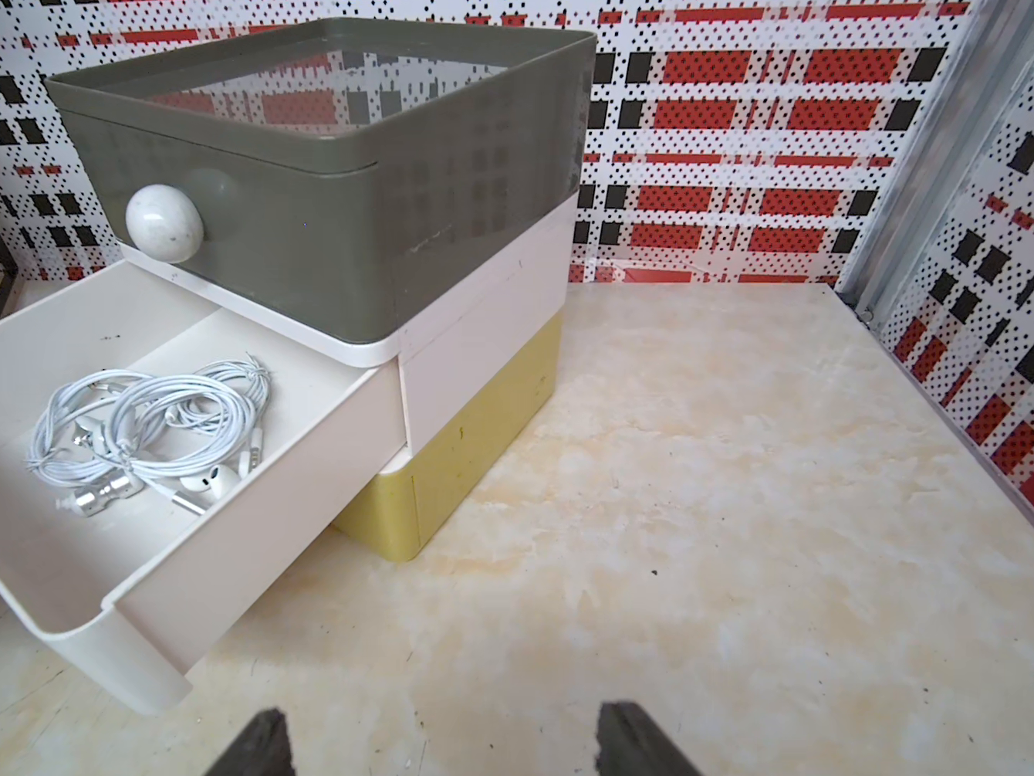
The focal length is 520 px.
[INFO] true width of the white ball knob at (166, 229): 28 millimeters
